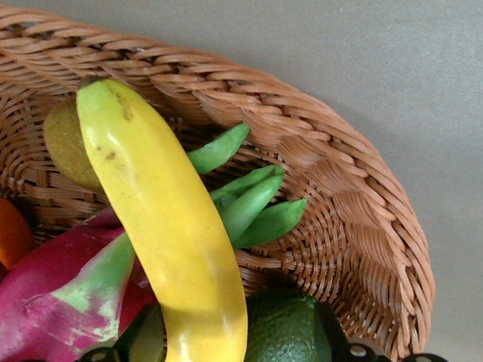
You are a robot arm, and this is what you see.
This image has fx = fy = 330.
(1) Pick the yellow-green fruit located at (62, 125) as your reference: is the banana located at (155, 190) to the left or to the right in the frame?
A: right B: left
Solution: A
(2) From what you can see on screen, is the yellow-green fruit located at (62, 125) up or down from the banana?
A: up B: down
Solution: A
